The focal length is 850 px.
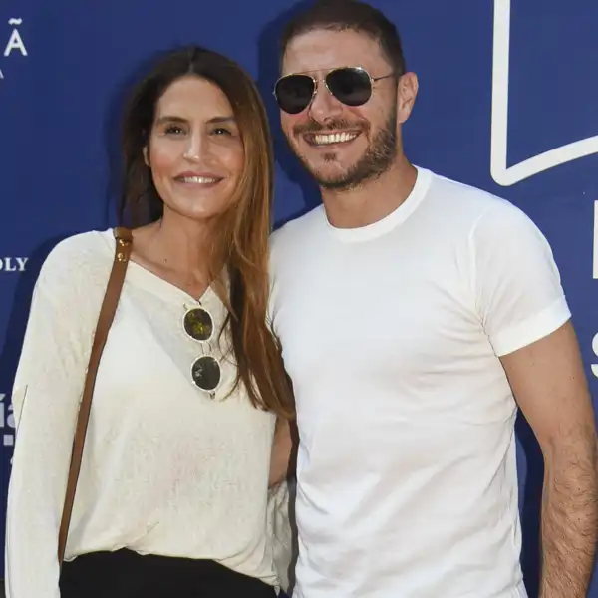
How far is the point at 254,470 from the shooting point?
1650 mm

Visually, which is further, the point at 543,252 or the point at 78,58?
the point at 78,58

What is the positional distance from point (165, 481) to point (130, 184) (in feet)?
2.25

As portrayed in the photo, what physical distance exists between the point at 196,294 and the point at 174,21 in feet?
2.60

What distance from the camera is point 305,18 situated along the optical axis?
5.35 feet

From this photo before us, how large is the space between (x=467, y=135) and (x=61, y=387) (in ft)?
3.65

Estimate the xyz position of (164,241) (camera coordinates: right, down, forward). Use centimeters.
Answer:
(-28, -12, 175)

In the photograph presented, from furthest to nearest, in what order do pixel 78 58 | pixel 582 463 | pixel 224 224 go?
1. pixel 78 58
2. pixel 224 224
3. pixel 582 463

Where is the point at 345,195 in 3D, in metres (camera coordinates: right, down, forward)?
(0.09, -0.19, 1.59)

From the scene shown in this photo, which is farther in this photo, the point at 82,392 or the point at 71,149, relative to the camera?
the point at 71,149

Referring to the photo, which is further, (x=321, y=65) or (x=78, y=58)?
(x=78, y=58)

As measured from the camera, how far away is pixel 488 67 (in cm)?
197

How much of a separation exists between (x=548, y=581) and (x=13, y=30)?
1792 mm

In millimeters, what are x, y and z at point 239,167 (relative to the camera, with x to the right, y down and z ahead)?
(-123, -271, 1755)

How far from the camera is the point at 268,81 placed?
213 cm

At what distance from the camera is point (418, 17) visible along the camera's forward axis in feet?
6.57

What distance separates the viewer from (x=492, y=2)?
6.41 ft

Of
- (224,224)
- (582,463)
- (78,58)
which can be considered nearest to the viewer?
(582,463)

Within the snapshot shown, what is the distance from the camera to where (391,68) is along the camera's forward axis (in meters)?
1.62

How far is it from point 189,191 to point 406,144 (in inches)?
23.7

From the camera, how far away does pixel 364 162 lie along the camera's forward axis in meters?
1.57

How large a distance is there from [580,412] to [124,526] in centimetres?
82

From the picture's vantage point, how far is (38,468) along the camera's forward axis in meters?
1.46
